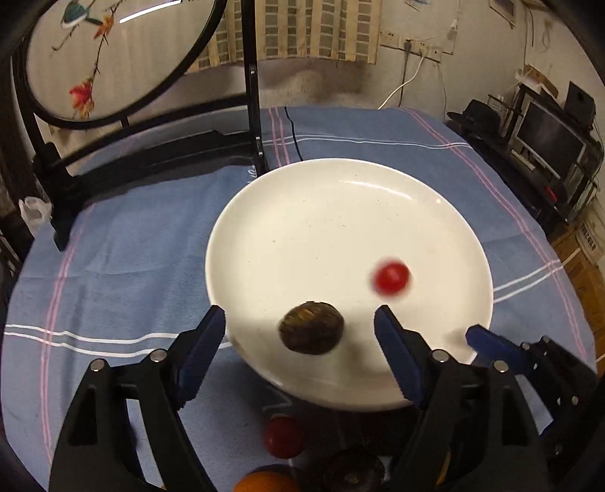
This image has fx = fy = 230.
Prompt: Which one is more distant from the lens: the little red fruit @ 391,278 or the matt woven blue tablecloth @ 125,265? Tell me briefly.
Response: That's the matt woven blue tablecloth.

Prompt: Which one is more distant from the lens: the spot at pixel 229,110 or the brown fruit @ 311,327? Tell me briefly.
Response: That's the spot at pixel 229,110.

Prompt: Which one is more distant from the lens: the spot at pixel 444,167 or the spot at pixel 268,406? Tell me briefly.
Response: That's the spot at pixel 444,167.

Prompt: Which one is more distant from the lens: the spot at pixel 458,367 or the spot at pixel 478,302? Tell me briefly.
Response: That's the spot at pixel 478,302.

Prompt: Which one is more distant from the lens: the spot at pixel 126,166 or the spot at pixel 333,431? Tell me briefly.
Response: That's the spot at pixel 126,166.

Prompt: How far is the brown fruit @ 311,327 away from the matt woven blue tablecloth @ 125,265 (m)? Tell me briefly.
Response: Best guess: 0.207 metres.

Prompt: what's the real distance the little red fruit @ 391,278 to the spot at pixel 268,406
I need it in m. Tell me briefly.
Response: Approximately 0.130 metres.

